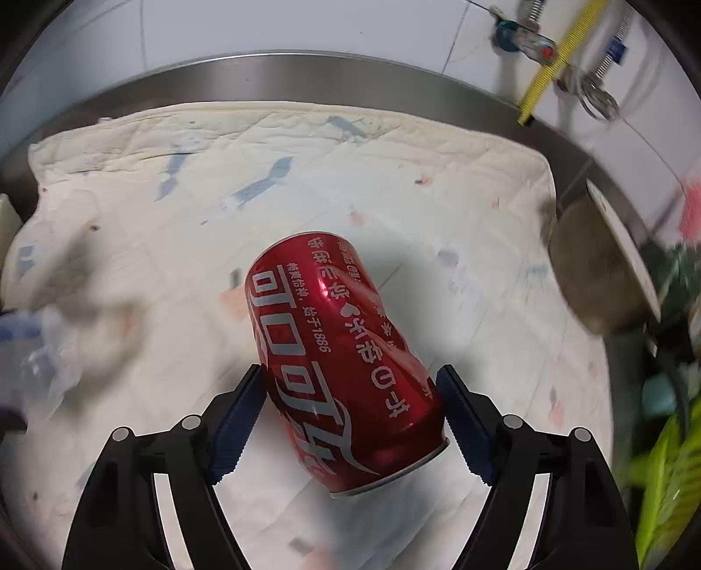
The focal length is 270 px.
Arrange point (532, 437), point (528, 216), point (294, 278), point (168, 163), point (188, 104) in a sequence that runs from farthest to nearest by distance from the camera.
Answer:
point (528, 216), point (168, 163), point (188, 104), point (294, 278), point (532, 437)

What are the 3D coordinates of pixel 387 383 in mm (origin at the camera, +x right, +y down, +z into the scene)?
(13, 29, 87)

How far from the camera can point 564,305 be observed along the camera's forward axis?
225 millimetres

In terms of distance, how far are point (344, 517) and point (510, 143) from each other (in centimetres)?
41.3

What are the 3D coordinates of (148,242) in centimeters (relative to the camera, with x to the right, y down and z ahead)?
(-16.9, -4.7, 17.7)

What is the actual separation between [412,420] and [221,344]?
0.12 metres

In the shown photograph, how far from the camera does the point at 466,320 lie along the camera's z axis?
193 mm

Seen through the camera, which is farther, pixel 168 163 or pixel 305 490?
pixel 168 163

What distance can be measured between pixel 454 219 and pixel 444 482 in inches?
9.13

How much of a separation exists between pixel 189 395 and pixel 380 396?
0.12 m

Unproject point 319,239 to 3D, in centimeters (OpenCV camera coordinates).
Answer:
(-1.3, -2.6, 11.8)

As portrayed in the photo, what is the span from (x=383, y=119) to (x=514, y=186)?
0.652 ft

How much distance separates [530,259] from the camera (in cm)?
24.5

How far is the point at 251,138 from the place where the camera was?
23.3 cm

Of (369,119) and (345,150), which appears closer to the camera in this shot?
(369,119)

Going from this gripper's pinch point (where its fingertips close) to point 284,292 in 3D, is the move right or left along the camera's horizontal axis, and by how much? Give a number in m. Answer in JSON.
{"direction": "left", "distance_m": 0.027}

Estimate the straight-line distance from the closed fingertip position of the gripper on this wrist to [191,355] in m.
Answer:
0.10

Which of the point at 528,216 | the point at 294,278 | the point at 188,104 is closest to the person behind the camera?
the point at 294,278

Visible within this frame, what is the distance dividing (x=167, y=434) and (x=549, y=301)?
311 mm

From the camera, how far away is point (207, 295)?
167 millimetres

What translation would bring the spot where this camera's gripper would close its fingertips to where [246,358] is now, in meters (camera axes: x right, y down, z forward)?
(-0.064, 0.000, 0.024)

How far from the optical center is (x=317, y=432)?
0.09m

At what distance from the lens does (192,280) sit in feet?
0.56

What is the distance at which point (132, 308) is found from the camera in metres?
0.15

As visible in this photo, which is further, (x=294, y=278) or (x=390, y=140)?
(x=390, y=140)

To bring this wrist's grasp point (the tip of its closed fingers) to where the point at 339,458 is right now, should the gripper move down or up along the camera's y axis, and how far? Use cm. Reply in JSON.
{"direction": "down", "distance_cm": 1.9}

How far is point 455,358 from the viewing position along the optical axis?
0.579 ft
